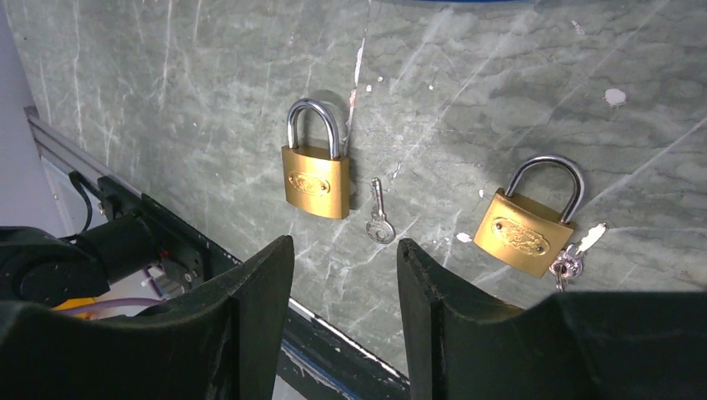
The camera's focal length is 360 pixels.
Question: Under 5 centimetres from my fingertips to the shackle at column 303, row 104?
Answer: nope

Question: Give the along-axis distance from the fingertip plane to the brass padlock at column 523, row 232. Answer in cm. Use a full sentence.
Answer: For the fingertips to be even with the brass padlock at column 523, row 232, the arm must advance 1.4 centimetres.

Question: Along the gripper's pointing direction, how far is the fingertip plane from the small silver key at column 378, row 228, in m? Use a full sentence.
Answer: The approach-axis offset between the TCP and the small silver key at column 378, row 228 is 0.051 metres.

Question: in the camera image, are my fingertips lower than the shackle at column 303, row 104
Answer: Yep.

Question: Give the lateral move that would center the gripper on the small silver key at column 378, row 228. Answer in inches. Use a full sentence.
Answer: The lateral move that lines the hand up with the small silver key at column 378, row 228 is 0.7 inches to the right.

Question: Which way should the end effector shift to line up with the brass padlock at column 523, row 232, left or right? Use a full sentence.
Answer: Horizontally, the brass padlock at column 523, row 232 is offset from the gripper to the right.

